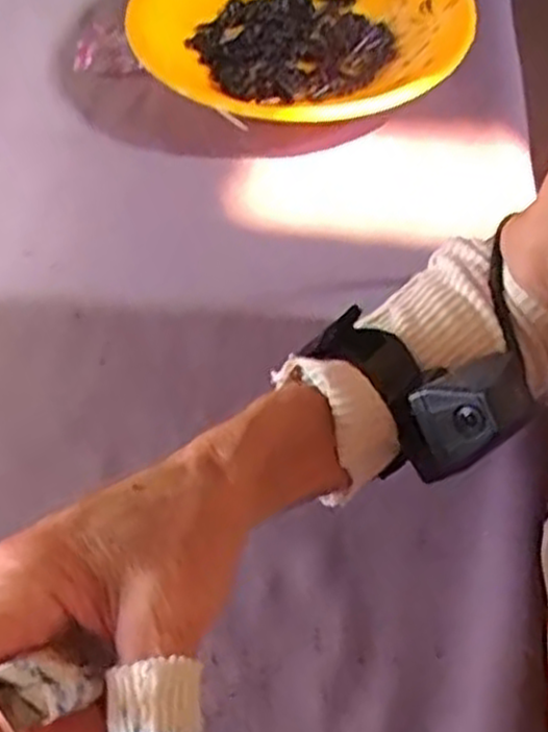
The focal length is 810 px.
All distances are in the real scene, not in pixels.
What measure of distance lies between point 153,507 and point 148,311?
0.27m

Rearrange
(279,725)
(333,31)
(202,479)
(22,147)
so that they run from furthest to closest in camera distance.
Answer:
1. (333,31)
2. (22,147)
3. (279,725)
4. (202,479)

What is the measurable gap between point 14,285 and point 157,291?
0.09m

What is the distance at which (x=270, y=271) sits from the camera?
20.05 inches

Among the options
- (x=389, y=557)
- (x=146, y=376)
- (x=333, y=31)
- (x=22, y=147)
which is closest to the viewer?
(x=389, y=557)

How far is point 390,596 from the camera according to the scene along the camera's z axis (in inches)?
15.27

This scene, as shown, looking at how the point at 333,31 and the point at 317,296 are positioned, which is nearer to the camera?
the point at 317,296

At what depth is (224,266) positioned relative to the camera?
513 mm

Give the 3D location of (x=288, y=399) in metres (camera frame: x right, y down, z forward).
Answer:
(0.005, 0.012, 0.296)

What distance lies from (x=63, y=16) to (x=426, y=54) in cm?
29.9

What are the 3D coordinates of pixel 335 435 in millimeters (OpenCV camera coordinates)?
(23, 26, 305)

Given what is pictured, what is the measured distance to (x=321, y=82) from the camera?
61.6cm

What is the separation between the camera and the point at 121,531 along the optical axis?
0.744ft

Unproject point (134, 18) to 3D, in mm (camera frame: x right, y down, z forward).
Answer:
(-103, -254, 614)

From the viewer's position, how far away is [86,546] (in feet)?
0.72

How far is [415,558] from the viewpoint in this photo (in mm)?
397

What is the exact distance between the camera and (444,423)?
292 mm

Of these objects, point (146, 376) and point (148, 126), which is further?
point (148, 126)

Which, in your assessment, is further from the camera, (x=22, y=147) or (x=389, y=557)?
(x=22, y=147)

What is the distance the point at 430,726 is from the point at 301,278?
26.8 centimetres

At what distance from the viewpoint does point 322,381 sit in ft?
0.98

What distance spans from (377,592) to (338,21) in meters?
0.47

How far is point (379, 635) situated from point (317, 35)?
466 millimetres
